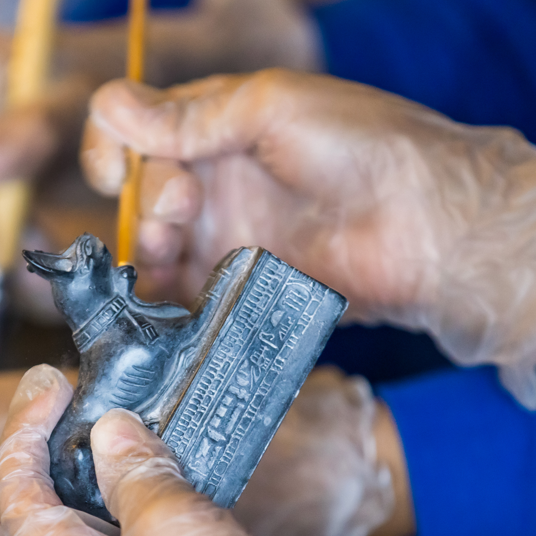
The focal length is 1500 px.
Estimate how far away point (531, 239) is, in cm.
50.2
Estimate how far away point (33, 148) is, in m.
0.658
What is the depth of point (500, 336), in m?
0.511
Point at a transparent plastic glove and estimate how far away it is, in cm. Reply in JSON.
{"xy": [365, 207], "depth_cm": 51.7}
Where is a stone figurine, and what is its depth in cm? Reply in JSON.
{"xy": [184, 364], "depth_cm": 43.8}
